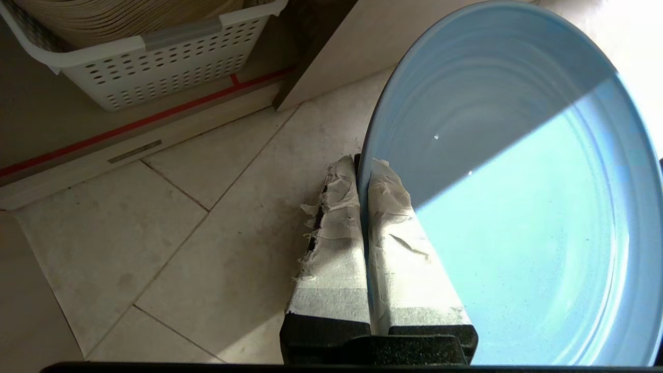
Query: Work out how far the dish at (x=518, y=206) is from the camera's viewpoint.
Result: 17.5 cm
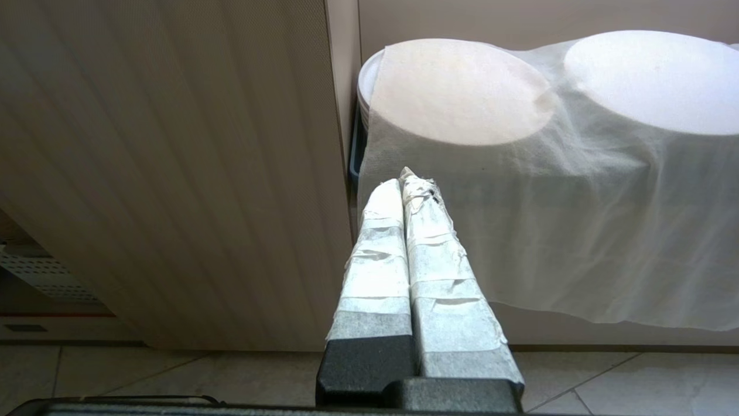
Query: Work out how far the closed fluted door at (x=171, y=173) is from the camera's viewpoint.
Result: 38.7 cm
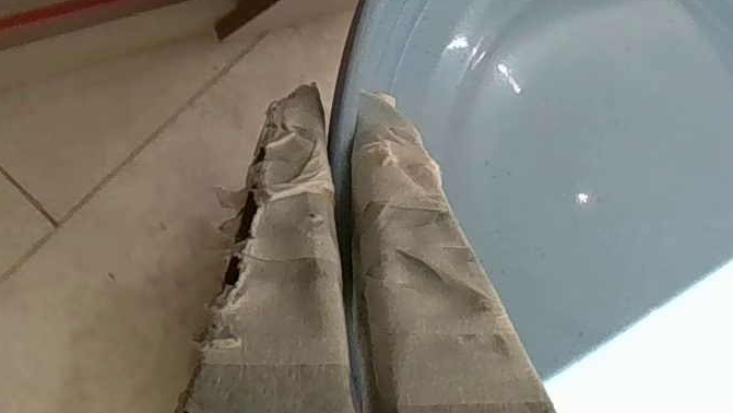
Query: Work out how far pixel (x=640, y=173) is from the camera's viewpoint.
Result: 18.2 cm
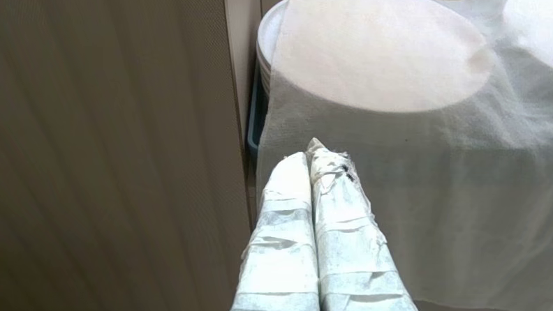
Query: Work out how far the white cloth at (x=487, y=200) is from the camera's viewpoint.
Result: 41.5 cm
